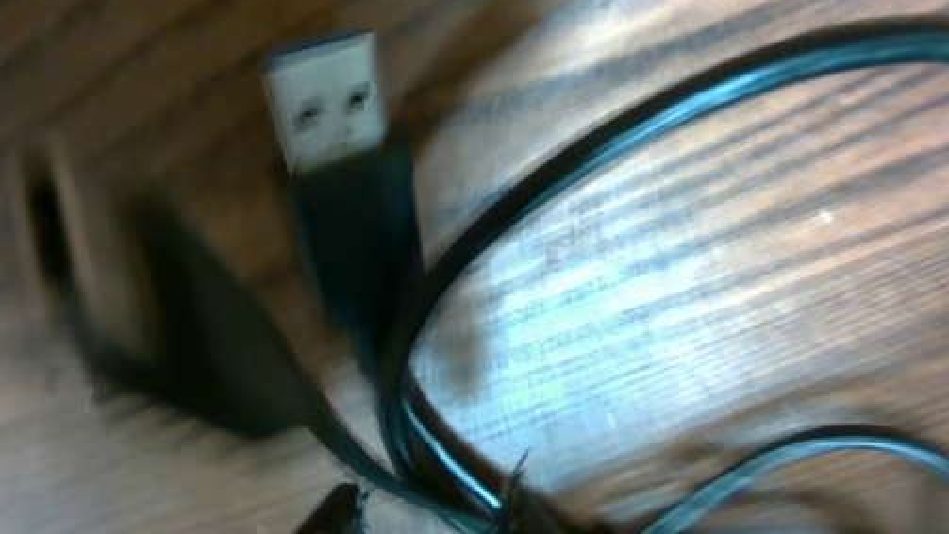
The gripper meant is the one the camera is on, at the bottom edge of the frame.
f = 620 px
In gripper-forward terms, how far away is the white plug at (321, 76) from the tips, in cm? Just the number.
0.9
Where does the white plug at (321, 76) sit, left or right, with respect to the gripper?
left
